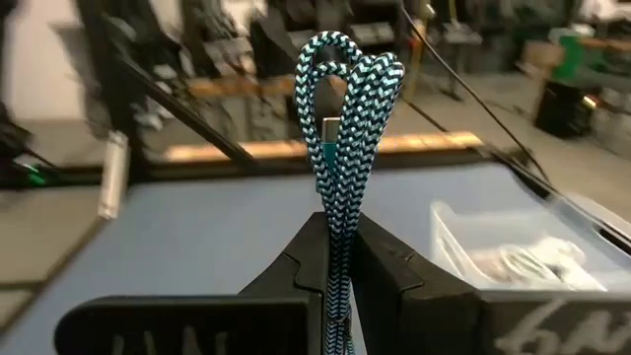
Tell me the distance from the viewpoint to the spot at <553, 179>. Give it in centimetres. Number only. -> 224.1
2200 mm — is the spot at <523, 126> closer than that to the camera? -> No.
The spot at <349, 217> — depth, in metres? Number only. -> 0.090
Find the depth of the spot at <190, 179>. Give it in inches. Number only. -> 24.6
